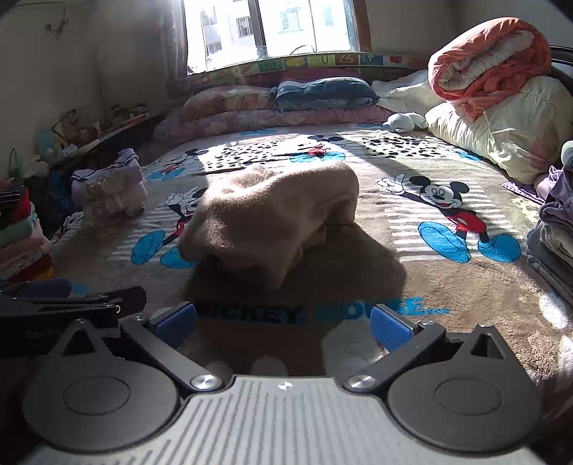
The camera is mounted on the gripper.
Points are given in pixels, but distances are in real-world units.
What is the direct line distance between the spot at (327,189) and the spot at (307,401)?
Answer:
approx. 39 cm
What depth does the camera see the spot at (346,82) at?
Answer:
approx. 122 cm
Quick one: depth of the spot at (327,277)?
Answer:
approx. 39 cm
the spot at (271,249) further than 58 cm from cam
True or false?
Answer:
false
